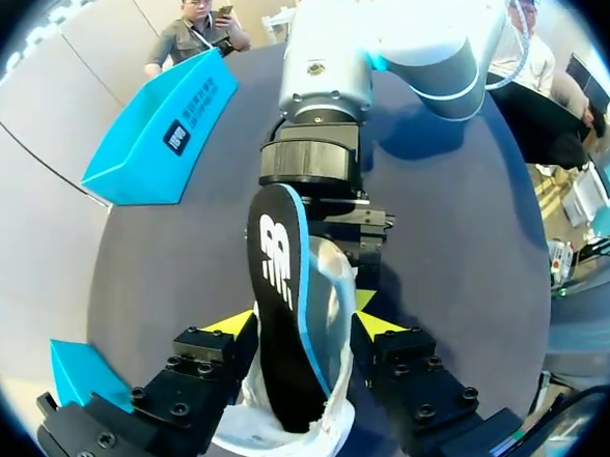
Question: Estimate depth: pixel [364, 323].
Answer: 0.097 meters

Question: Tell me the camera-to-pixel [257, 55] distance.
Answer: 0.556 meters

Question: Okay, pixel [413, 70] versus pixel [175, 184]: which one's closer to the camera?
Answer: pixel [413, 70]

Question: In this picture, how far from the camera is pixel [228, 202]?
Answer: 0.332 meters

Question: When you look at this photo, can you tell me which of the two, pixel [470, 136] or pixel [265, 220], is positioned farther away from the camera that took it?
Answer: pixel [470, 136]

